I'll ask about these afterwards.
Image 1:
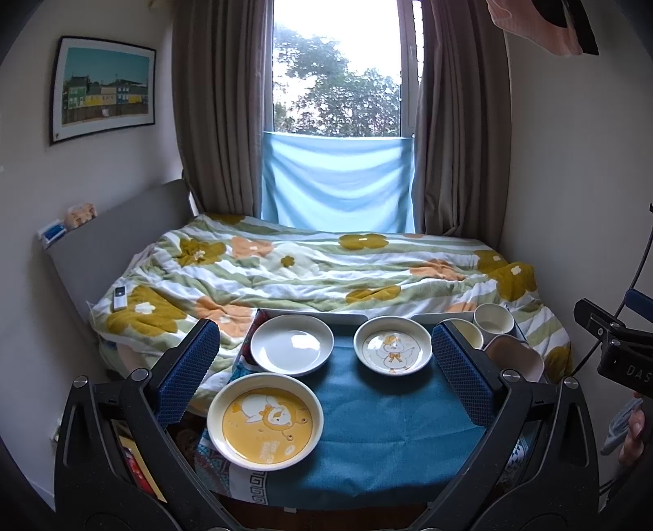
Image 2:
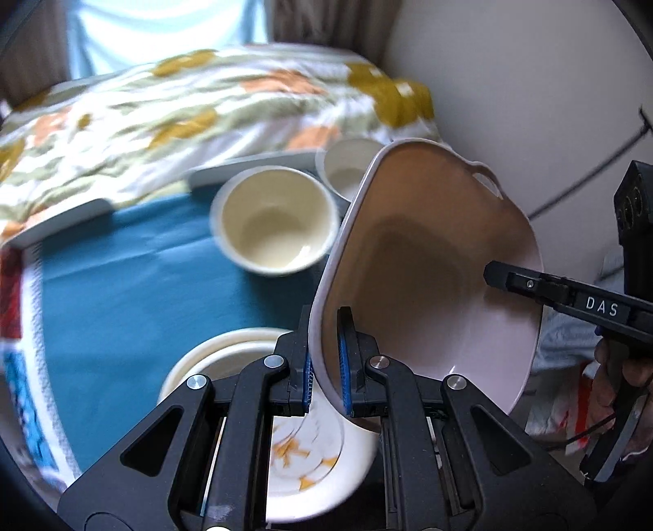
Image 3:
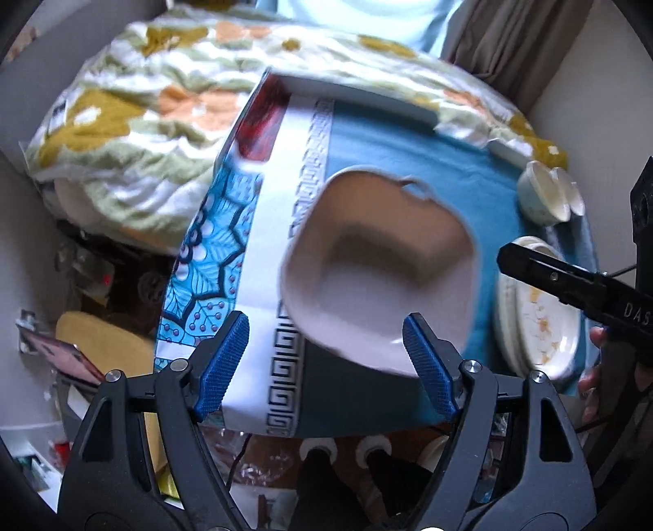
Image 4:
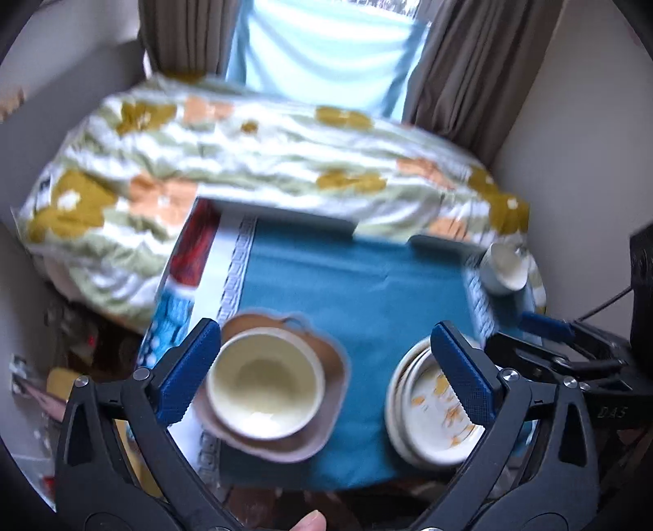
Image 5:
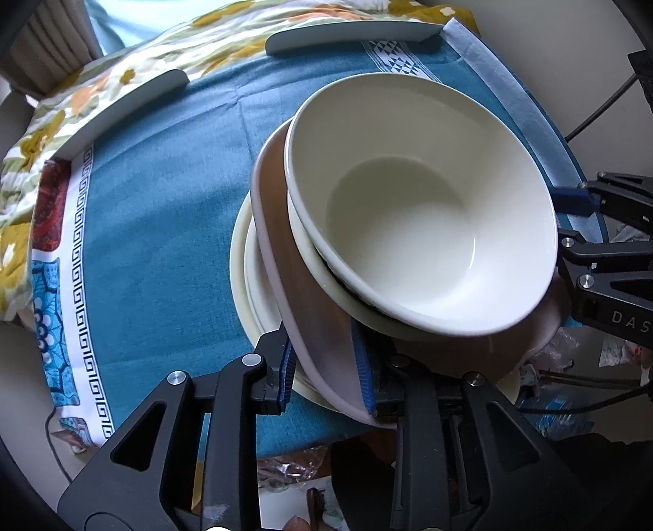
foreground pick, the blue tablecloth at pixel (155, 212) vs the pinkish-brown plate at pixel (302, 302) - The pinkish-brown plate.
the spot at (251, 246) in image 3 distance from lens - 8.9 in.
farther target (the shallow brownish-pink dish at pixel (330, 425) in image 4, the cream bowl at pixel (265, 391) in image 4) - The cream bowl.
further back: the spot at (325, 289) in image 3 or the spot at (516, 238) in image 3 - The spot at (516, 238) in image 3.
